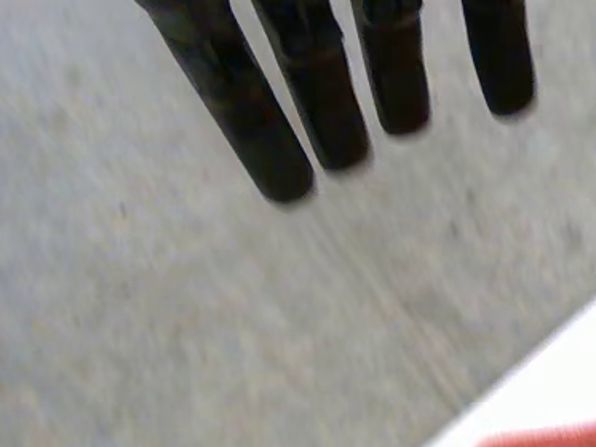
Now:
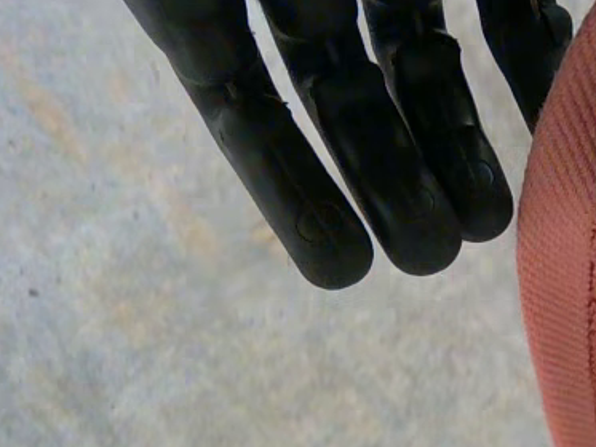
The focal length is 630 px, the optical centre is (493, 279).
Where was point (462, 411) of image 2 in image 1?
[196, 410]
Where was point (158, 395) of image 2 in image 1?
out of view
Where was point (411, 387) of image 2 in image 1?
[121, 382]
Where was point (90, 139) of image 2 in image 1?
out of view
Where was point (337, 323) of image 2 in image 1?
[7, 301]
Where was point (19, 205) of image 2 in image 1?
out of view
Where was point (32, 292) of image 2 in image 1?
out of view
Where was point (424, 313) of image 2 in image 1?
[137, 286]
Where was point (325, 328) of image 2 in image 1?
out of view
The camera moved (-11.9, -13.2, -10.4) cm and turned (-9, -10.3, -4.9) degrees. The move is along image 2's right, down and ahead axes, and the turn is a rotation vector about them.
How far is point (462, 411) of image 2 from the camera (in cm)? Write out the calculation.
Same point in image 1: (196, 410)
Lens distortion: small
Without the rotation = (196, 410) rotated by (9, 10.3, 4.9) degrees = (323, 285)
Parallax in x = 323 - 462 = -139 px
Pixels from centre = 323 - 493 = -170 px
Depth = (focal length · move right - pixels from centre · move ahead) / parallax = (630 · (-11.9) - (-170) · (-10.4)) / (-139) = (-7497 - 1768) / (-139) = -9265 / (-139) = 66.7 cm
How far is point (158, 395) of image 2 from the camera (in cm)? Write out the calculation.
Same point in image 1: out of view, so can't triangulate
Depth by eye ≈ 58.4 cm
